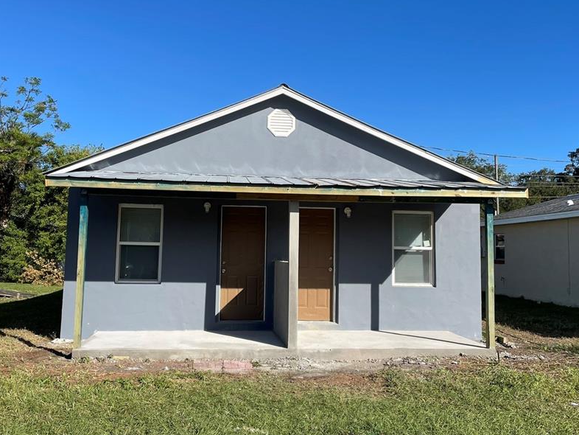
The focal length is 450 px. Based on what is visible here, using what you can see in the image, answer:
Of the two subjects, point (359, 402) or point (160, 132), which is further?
point (160, 132)

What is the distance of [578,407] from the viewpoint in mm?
4972

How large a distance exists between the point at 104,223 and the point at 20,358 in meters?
2.45

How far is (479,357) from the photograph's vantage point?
6979 millimetres

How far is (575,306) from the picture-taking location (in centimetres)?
1291

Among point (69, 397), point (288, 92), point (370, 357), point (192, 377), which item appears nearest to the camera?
point (69, 397)

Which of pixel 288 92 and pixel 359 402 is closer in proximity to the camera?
pixel 359 402

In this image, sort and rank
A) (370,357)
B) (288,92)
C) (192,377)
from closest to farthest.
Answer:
(192,377) → (370,357) → (288,92)

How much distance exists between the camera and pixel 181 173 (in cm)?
783

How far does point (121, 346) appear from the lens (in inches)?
253

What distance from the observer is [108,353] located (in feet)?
20.5

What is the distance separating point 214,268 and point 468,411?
4623mm

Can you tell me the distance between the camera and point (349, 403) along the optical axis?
15.6 ft

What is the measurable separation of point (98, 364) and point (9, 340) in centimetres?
241

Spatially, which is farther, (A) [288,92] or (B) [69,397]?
(A) [288,92]

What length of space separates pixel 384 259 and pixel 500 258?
33.9 ft

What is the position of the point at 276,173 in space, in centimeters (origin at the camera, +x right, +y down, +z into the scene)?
(-24, -80, 821)

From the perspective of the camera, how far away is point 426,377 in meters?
5.92

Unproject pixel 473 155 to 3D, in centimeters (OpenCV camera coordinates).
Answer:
(1481, -498, 3718)

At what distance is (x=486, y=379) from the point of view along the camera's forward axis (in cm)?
584

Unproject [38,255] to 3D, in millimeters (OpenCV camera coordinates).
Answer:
(-11272, 1703, 19617)

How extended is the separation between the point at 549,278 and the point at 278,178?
34.4 ft

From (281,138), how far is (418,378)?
4674 millimetres
